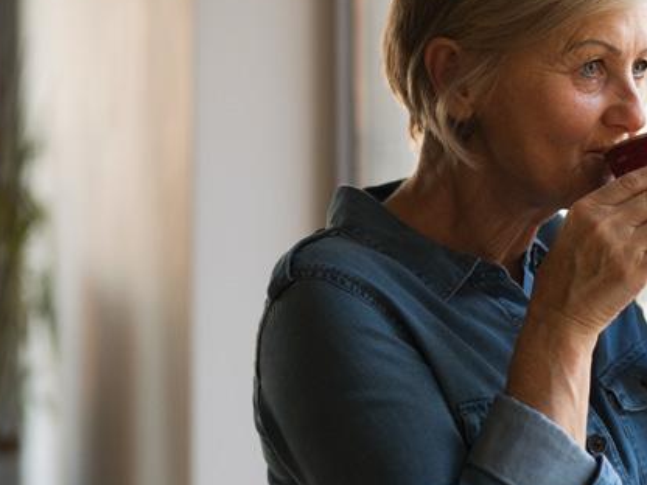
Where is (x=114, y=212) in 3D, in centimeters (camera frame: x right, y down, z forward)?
(-54, -8, 402)

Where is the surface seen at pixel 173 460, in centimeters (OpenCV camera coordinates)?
(-31, 45, 317)

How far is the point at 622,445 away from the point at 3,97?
10.1 ft

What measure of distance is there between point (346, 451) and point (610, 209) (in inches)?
9.5

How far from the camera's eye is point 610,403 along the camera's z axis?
1.19 m

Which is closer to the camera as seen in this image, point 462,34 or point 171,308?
point 462,34

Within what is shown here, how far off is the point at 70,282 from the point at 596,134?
3917mm

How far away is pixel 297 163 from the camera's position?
2973 mm

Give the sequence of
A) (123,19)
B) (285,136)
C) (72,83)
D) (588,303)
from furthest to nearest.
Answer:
(72,83), (123,19), (285,136), (588,303)

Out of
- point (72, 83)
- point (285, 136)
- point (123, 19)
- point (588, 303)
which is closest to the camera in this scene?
point (588, 303)

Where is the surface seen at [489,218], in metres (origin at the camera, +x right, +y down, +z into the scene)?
(0.13, -0.02, 1.20)

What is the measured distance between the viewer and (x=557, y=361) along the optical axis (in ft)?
3.38

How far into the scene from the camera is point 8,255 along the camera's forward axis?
413 centimetres

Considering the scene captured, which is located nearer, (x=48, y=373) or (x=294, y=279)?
(x=294, y=279)

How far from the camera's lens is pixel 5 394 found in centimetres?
492

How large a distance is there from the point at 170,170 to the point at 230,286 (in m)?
0.37

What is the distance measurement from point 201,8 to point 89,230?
1666mm

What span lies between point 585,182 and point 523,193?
0.21ft

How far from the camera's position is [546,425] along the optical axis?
39.7 inches

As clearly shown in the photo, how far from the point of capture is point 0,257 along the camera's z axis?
14.2 feet

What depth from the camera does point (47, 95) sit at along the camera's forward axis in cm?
519

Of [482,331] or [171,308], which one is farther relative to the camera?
[171,308]

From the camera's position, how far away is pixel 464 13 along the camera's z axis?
1130 millimetres
